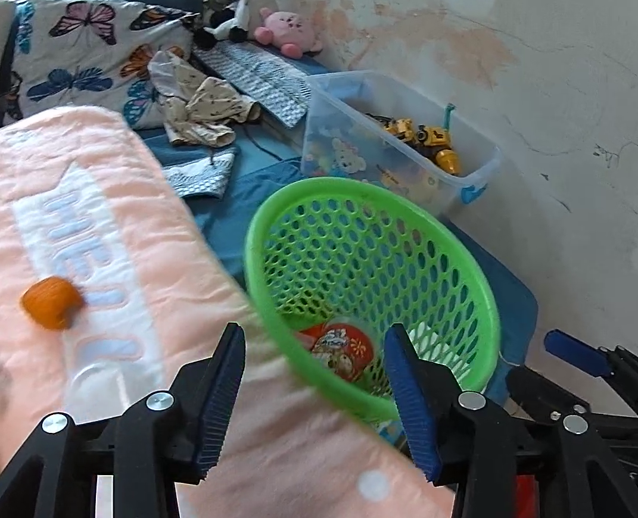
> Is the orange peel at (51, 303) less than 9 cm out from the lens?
no
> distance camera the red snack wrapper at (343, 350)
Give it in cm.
roughly 44.6 cm
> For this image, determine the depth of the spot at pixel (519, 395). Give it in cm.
roughly 17.1 cm
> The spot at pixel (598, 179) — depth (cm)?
roughly 64.4 cm
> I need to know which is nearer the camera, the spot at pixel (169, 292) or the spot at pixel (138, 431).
the spot at pixel (138, 431)
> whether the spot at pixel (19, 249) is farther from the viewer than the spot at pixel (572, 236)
no
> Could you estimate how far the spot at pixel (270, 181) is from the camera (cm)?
roughly 85.8 cm
